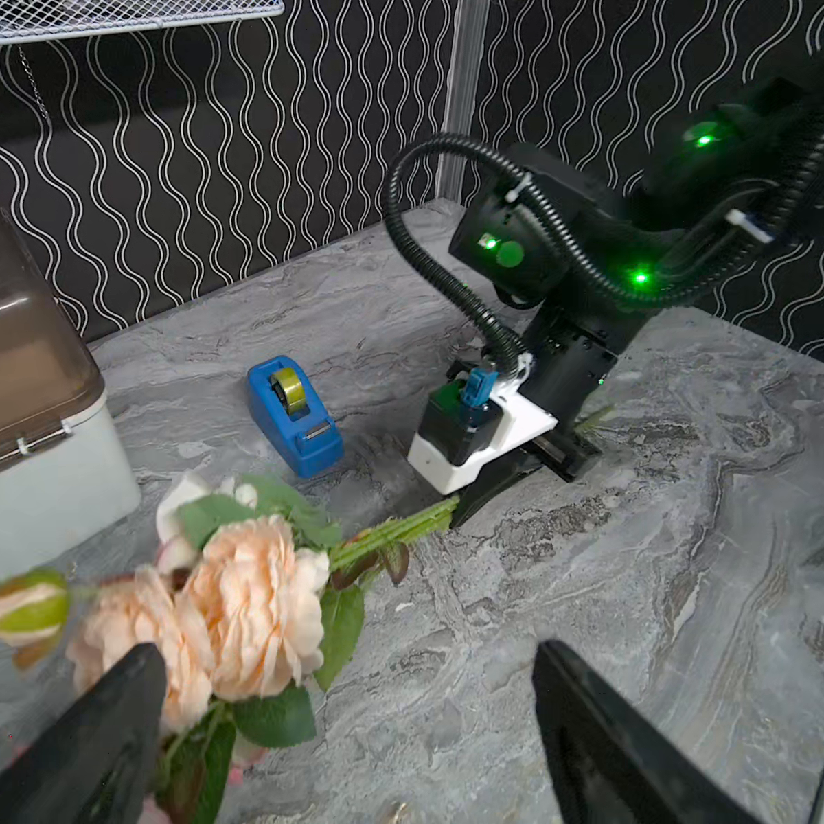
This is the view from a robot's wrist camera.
Prompt: Do you know how far the fingertips are from the peach flower at <256, 585>? No need to be exact.
Response: 4 in.

Prompt: What is the projected distance from the fingertips to the blue tape dispenser at <292, 419> along the approach direction? No need to be exact.
Response: 12 in.

Prompt: sideways offset the blue tape dispenser at <292, 419> vs gripper
No need to be exact.
Response: Left: 2 in.

